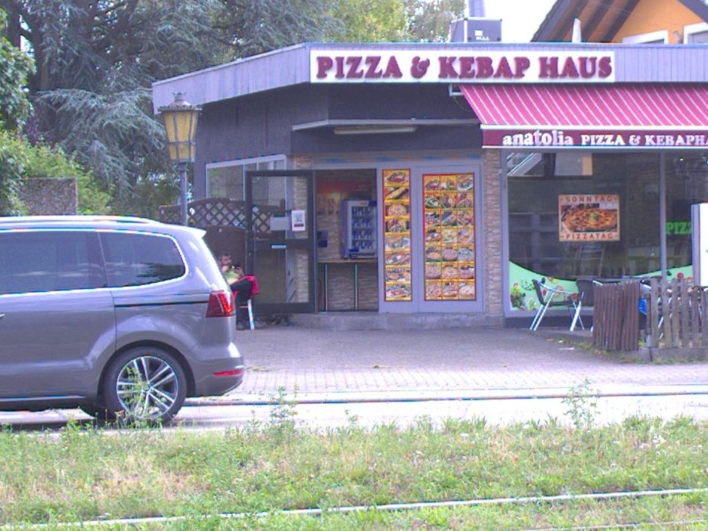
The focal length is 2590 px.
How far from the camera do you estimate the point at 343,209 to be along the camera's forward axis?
39065mm

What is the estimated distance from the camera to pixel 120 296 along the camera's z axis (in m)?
20.8

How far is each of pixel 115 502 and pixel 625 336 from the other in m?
19.9

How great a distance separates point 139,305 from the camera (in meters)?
20.8

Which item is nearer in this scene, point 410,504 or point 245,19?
point 410,504

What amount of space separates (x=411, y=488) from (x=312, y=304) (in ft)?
76.5

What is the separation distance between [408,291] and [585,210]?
2921mm

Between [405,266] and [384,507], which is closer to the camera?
[384,507]

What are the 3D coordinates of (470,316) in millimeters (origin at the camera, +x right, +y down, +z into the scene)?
(1641, 718, 36531)

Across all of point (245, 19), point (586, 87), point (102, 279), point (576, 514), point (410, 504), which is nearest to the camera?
point (576, 514)

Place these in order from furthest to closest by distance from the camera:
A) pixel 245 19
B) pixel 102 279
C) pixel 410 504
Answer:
pixel 245 19, pixel 102 279, pixel 410 504

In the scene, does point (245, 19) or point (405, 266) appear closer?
point (405, 266)

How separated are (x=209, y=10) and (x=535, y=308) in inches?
949

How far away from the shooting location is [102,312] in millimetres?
20705

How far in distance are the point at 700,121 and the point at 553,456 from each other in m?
19.9

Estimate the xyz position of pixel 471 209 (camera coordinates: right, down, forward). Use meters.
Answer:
(1.69, -0.79, 37.28)

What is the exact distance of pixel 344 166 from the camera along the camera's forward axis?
1505 inches

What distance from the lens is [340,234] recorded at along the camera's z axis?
3833 cm

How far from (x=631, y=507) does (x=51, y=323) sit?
7632 millimetres

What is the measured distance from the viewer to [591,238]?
121 ft

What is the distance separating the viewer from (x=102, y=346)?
67.9 feet

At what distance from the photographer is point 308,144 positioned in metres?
38.2

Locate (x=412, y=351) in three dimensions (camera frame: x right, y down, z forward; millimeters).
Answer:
(747, 1087, 33034)
